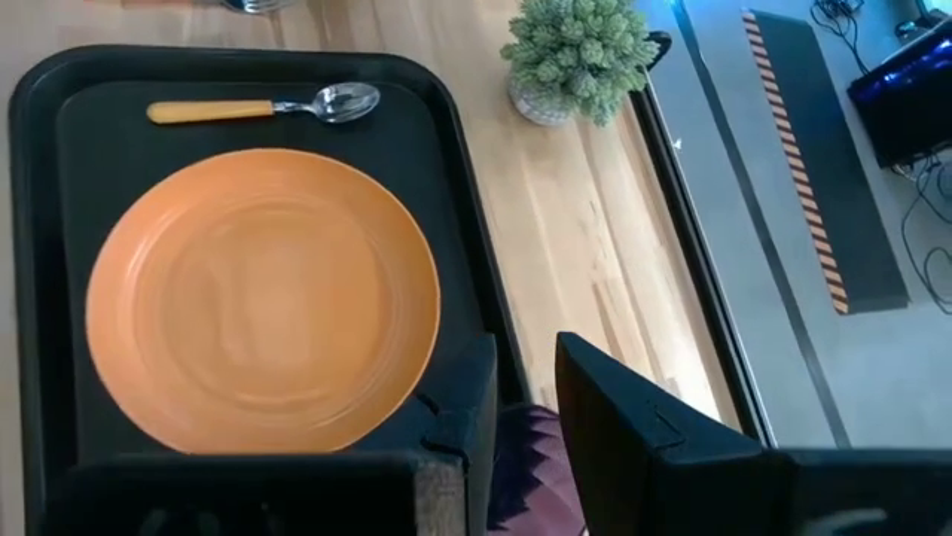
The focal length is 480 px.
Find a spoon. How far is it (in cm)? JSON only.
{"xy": [345, 101], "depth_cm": 46.4}
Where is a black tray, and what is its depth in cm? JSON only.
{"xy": [91, 154], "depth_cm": 38.2}
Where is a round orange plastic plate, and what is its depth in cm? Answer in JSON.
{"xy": [262, 298], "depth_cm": 39.2}
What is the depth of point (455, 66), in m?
0.54
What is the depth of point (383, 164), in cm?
47.1
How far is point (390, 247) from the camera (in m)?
0.43
